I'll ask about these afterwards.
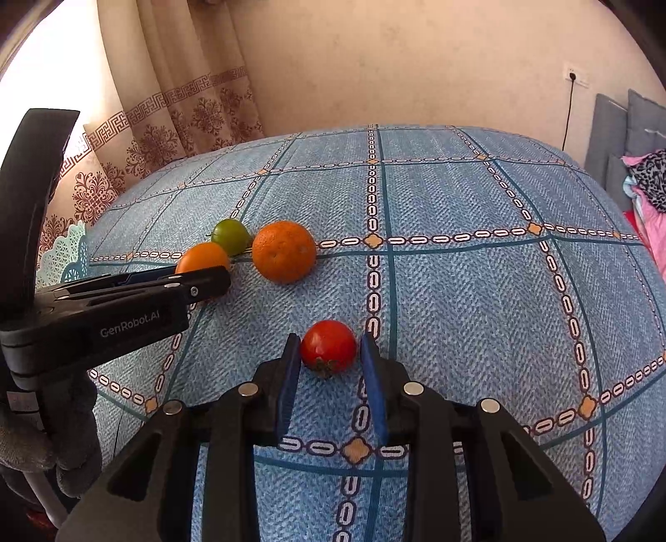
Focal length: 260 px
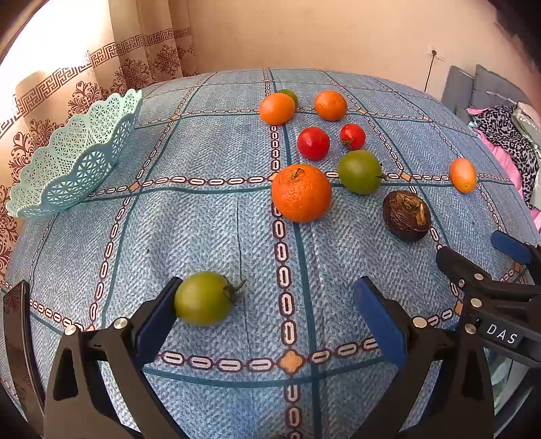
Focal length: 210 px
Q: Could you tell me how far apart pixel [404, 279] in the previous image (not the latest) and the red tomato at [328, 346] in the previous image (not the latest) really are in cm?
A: About 6.7 cm.
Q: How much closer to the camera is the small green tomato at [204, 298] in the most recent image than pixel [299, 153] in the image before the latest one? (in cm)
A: 21.2 cm.
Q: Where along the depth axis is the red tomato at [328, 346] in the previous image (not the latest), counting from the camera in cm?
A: About 10.9 cm.
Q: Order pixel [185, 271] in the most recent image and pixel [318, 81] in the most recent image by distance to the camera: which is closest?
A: Pixel [185, 271] in the most recent image.
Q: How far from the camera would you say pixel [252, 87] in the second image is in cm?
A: About 28.4 cm.
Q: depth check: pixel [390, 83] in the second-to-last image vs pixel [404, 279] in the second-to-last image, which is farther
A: Pixel [390, 83] in the second-to-last image.
